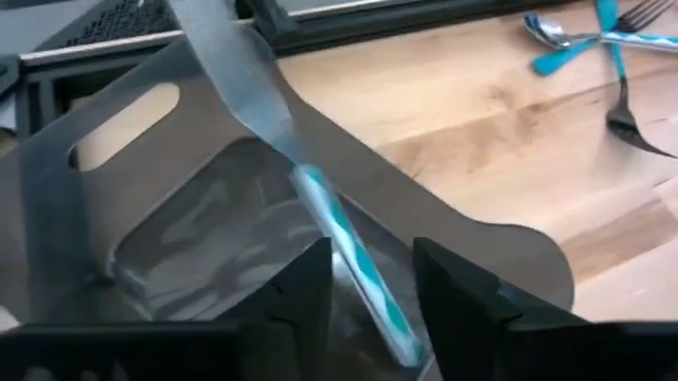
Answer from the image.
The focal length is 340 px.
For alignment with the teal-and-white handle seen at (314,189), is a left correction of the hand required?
yes

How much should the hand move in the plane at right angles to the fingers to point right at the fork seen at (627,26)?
right by 26.4 cm, up by 9.5 cm

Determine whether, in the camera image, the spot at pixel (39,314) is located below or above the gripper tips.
below

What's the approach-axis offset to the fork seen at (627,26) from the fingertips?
about 26.8 cm

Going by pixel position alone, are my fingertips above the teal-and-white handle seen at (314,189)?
no

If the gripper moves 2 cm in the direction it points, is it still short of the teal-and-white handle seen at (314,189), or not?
yes

